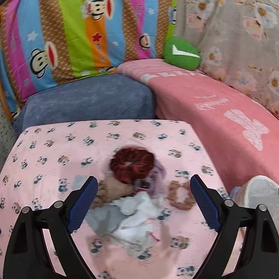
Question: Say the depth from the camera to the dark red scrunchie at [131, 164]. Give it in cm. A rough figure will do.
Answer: About 24 cm

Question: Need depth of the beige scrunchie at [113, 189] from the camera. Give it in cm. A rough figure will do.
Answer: About 21 cm

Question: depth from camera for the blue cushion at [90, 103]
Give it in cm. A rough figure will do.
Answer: About 55 cm

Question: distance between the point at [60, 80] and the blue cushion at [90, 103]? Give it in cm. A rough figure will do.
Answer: About 38 cm

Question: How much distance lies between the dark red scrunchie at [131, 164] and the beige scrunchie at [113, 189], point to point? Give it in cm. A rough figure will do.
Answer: About 6 cm

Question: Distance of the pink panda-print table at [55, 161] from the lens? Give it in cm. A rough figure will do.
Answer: About 30 cm

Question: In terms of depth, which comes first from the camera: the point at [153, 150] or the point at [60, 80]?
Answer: The point at [153, 150]

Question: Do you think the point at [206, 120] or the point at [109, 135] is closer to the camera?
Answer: The point at [109, 135]

